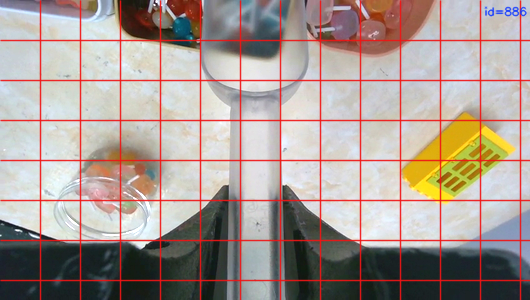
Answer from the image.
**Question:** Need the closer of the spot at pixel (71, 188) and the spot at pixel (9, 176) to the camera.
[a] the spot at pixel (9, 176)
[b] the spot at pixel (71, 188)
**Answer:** b

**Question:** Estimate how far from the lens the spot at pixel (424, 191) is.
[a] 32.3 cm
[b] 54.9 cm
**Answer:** a

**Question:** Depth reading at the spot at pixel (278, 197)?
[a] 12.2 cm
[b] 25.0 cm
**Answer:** a

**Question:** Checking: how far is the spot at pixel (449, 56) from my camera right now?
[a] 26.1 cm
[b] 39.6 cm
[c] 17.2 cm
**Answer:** a

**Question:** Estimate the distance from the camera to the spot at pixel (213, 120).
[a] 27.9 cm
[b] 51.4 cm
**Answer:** a

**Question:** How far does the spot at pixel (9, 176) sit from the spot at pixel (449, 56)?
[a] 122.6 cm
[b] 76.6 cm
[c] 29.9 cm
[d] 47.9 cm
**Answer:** d

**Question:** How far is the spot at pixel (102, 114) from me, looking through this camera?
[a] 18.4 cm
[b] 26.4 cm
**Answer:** b

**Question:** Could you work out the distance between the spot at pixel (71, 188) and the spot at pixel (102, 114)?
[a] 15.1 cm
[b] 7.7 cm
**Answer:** b

